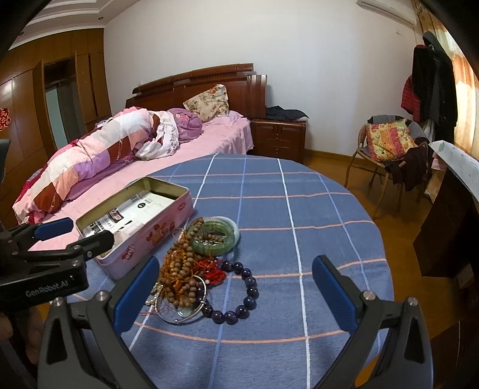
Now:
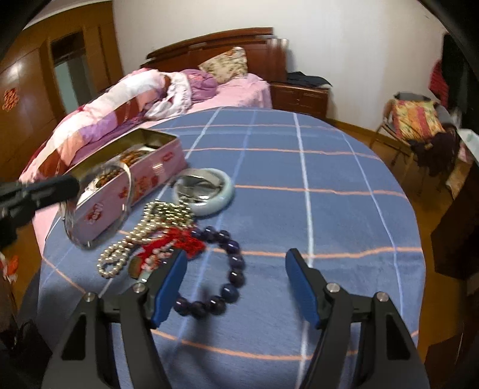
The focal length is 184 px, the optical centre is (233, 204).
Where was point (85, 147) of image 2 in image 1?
[79, 183]
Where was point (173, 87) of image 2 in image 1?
[162, 127]
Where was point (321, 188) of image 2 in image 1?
[304, 225]
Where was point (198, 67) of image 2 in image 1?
[183, 105]
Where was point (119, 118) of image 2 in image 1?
[112, 157]
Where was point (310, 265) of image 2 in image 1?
[302, 280]
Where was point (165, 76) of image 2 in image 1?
[153, 115]
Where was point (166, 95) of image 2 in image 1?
[155, 135]
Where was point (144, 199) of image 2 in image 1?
[164, 240]
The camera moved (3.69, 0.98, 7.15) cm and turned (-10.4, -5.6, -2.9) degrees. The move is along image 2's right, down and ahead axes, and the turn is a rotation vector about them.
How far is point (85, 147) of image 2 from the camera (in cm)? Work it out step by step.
Same point in image 1: (79, 183)
Lens distortion: too large to triangulate
Depth by eye ≈ 70.8 cm
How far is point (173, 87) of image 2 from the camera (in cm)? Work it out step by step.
Same point in image 1: (162, 127)
Lens distortion: too large to triangulate
Depth by eye ≈ 95.6 cm
